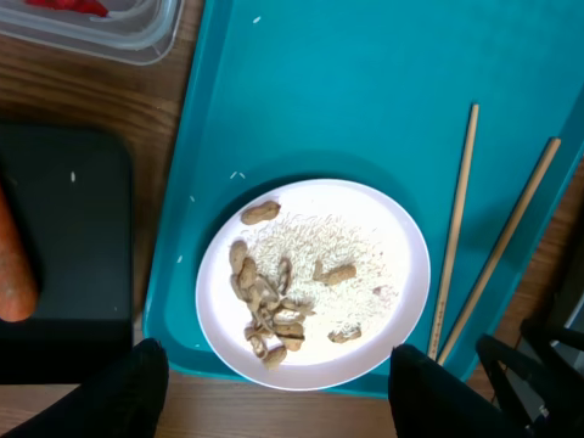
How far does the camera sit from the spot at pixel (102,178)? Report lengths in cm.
Looks like 26.9 cm.
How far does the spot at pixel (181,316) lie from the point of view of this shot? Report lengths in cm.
31.8 cm from the camera.
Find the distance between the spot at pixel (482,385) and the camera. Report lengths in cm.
It's roughly 40.7 cm from the lens.
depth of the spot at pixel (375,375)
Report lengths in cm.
It's 37.3 cm away.
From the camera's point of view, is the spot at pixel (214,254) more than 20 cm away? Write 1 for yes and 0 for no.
1
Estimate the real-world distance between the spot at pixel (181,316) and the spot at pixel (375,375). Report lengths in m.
Just about 0.189 m.
